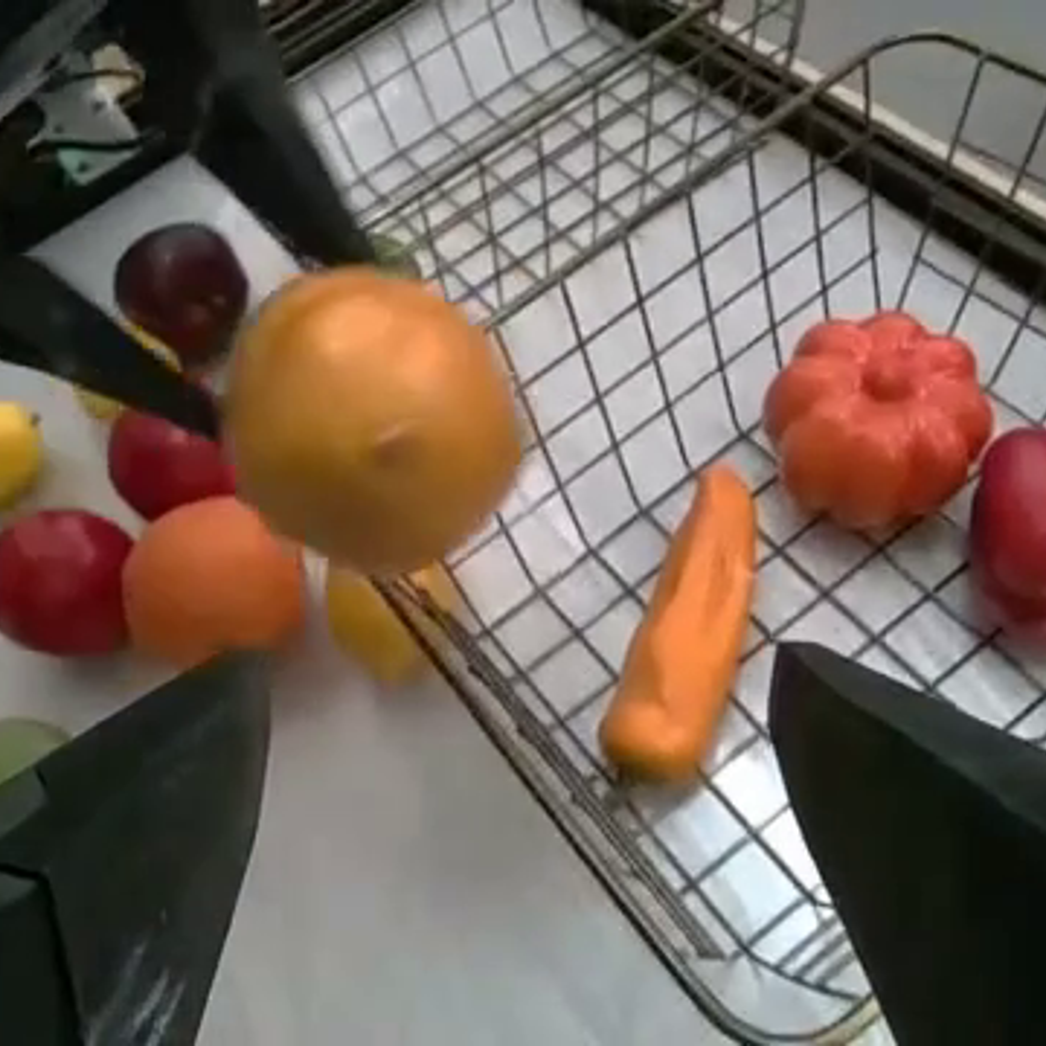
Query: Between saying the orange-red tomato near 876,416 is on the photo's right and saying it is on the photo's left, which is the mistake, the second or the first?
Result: the second
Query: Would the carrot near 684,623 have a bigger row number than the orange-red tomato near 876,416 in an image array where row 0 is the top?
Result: yes
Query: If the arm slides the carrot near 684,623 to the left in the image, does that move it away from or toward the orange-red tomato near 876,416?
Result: away from
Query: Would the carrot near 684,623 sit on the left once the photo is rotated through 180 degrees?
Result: yes
